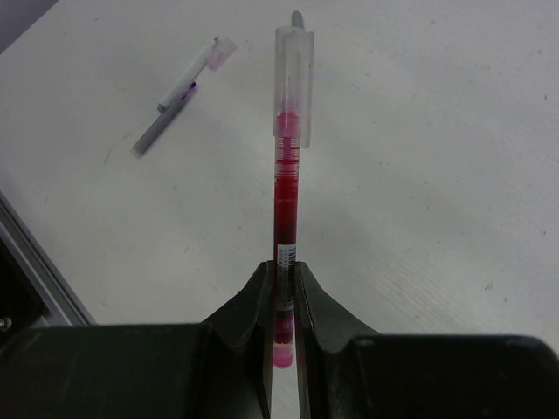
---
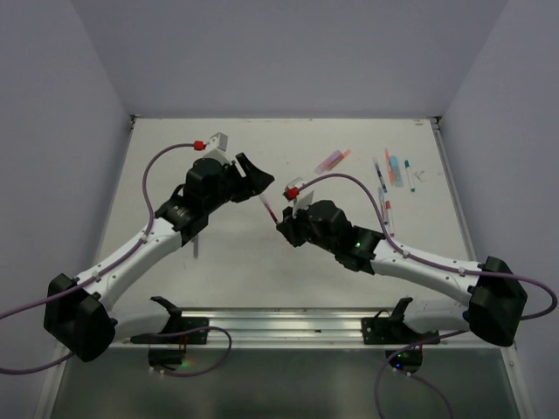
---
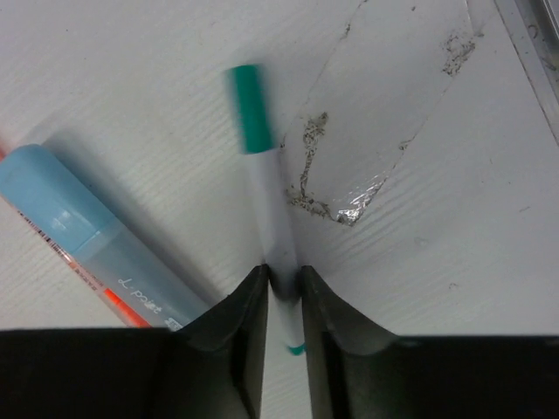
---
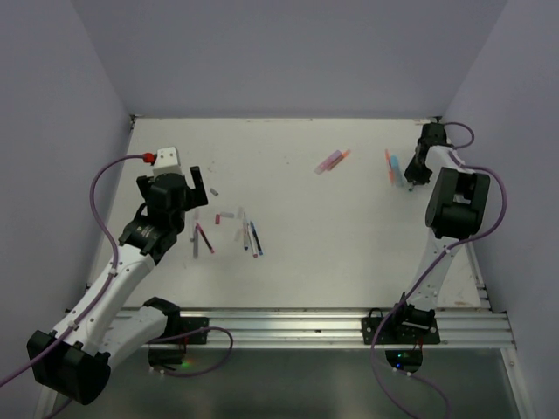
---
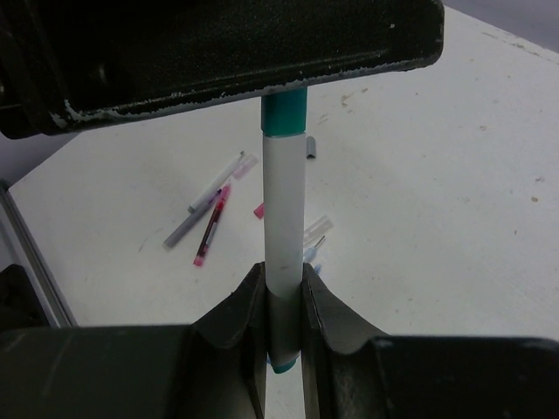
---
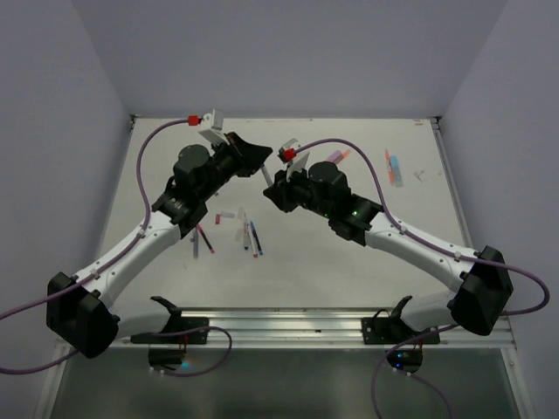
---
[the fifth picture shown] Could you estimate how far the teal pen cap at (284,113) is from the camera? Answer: 3.4 inches or so.
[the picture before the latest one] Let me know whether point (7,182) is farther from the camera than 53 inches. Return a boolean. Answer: false
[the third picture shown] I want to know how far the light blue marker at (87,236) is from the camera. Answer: Estimated at 5.1 inches.
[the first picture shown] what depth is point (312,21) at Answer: The camera is 15.1 inches from point (312,21).
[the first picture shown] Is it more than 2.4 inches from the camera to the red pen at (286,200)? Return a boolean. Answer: true
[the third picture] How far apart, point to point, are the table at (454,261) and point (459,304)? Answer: roughly 0.9 inches
